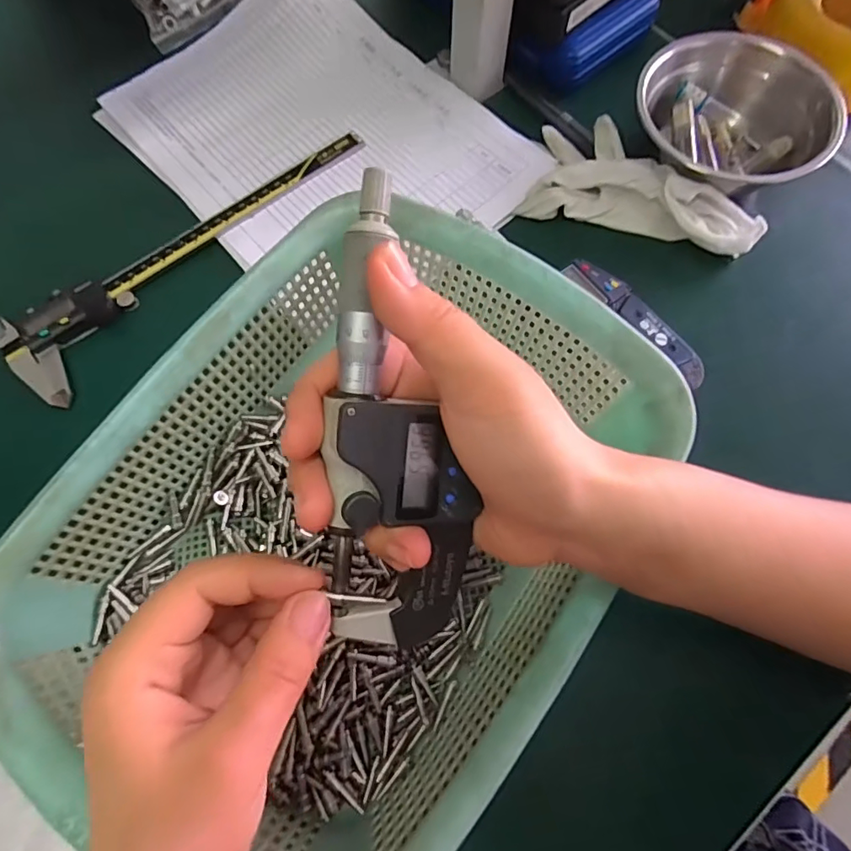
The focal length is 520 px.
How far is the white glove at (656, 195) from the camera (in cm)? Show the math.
Edge pixels: (531, 187), (767, 230)
Physical span ~ 16.7 cm
Span in the image = sqrt((767 - 531)**2 + (230 - 187)**2) = 240 px
Distance from the camera = focal length * physical span / span in the image = 520 * 16.7 / 240 = 36.2 cm
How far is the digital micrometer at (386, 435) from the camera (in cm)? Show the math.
Edge pixels: (380, 169), (413, 647)
Physical span ~ 15.9 cm
Span in the image = sqrt((413 - 380)**2 + (647 - 169)**2) = 479 px
Distance from the camera = focal length * physical span / span in the image = 520 * 15.9 / 479 = 17.3 cm
